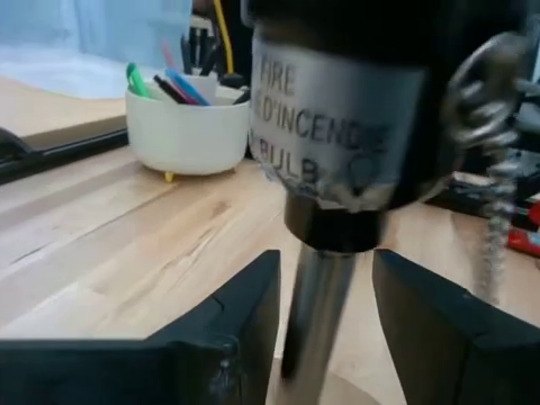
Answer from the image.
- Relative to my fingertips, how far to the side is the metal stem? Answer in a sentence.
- Centering the tool tip on the metal stem calls for a sideways translation of 2 mm left.
